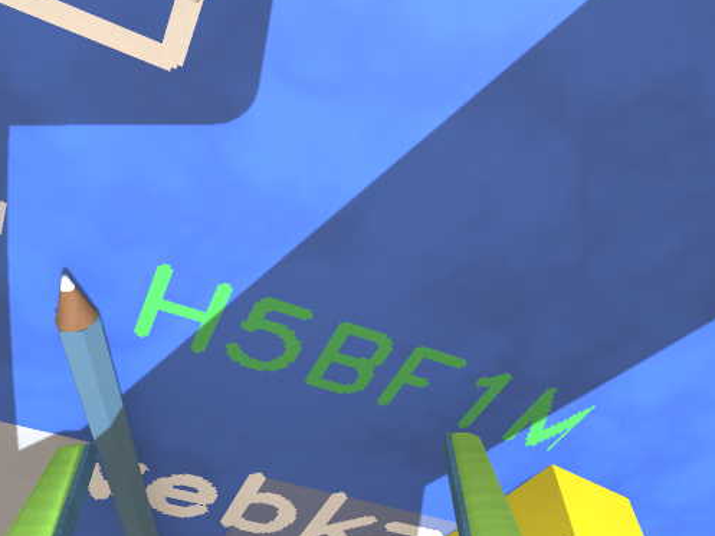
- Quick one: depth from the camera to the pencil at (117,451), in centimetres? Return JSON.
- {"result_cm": 12}
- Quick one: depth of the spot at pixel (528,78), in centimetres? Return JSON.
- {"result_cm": 9}
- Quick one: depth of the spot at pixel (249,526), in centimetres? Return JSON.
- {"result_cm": 16}
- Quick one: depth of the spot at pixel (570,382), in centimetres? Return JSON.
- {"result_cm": 13}
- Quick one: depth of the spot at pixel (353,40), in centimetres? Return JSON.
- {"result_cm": 8}
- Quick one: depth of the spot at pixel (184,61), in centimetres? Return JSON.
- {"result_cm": 8}
